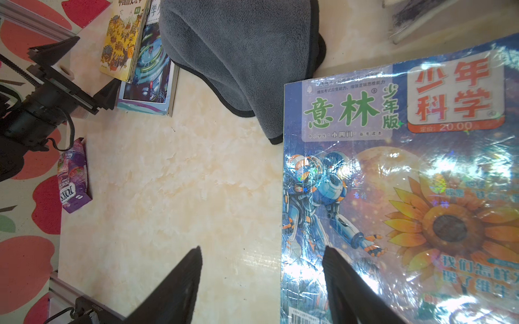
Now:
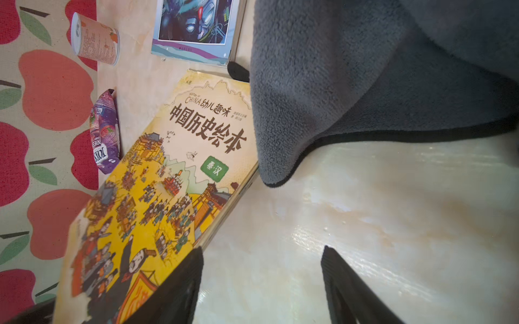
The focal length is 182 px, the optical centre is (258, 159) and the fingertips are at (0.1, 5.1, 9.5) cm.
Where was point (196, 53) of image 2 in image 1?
[149, 108]
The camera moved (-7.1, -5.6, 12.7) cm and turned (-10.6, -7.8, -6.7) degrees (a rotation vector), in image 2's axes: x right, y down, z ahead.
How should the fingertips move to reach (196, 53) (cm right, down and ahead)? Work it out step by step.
Match in image 1: (149, 108)
Lens distortion: small
With the camera's turn undone = (149, 108) rotated by (10.6, 7.8, 6.7) degrees = (182, 63)
Disparity in x = 182 − 196 = -14 px
Pixels from centre = 182 − 258 = -76 px
Depth = (focal length × move right − pixels from centre × move ahead) / disparity = (182 × (-7.1) − (-76) × 12.7) / (-14) = (-1292.2 − (-965.2)) / (-14) = -327 / (-14) = 23.4 cm
Right of the camera ≈ -8.0 cm
Down from the camera ≈ -12.8 cm
Offset = (right, down, depth) − fingertips = (-8.0, -12.8, 23.4) − (0.1, 5.1, 9.5) = (-8.1, -17.9, 13.9) cm
Between the fingers? no
